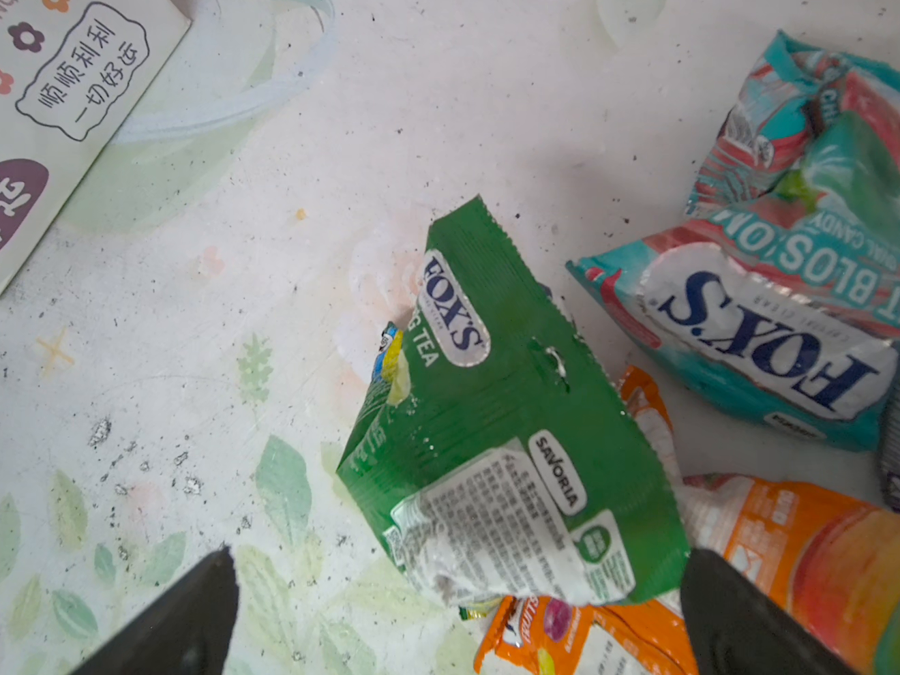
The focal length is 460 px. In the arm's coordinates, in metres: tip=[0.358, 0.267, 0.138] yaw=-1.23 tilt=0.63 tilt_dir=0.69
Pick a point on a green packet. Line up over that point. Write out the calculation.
Green packet: at (498, 421)
Spot straight below the gripper: (479, 533)
Error right in the picture ≈ 0.004 m
Error up in the picture ≈ 0.026 m
Picture right, in the arm's axes = (cos(yaw), sin(yaw)) = (cos(-1.23), sin(-1.23)) = (0.334, -0.942)
Picture up, in the arm's axes = (-sin(yaw), cos(yaw)) = (0.942, 0.334)
Move = error right × picture right + error up × picture up = 0.004 × (0.334, -0.942) + 0.026 × (0.942, 0.334) = (0.026, 0.005) m
New position = tip + move = (0.358, 0.267) + (0.026, 0.005) = (0.384, 0.272) m
Length of the move = √(0.026² + 0.005²) = 0.026 m
Already lined up (within 0.02 m)? 0.026 ≥ 0.02, so no
